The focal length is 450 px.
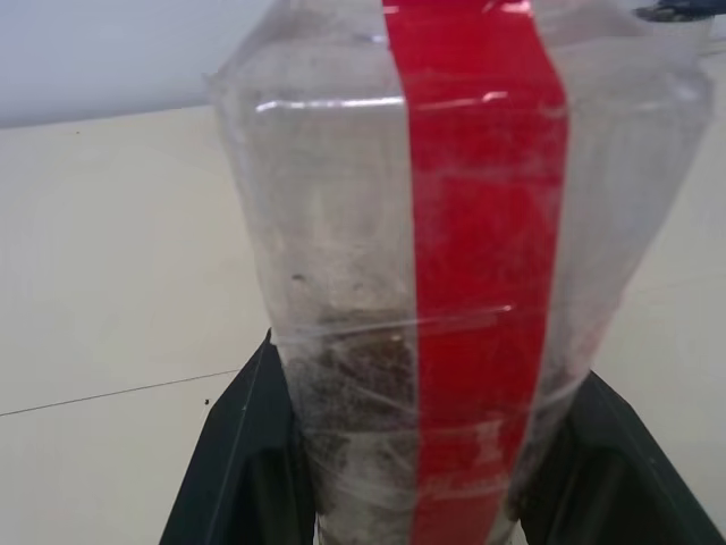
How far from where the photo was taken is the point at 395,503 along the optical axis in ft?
0.210

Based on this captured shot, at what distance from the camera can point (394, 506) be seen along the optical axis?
64mm

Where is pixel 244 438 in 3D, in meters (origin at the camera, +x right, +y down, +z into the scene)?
(-0.016, 0.022, 0.061)

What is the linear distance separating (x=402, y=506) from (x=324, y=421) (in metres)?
0.017

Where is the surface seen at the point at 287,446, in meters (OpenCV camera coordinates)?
(-0.010, 0.023, 0.061)

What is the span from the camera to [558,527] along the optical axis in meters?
0.066

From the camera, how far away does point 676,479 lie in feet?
0.198

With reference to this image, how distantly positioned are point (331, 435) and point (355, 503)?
1.2 cm

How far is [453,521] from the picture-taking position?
6.6cm

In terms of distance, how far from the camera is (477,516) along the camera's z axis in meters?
0.066

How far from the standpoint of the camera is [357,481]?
0.208ft

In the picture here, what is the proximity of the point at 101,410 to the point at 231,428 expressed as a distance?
0.131 m

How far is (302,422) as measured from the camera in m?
0.065

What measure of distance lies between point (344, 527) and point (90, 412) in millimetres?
137

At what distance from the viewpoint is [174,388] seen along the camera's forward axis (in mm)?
170

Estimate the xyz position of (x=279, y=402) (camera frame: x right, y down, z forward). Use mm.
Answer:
(-12, 19, 66)
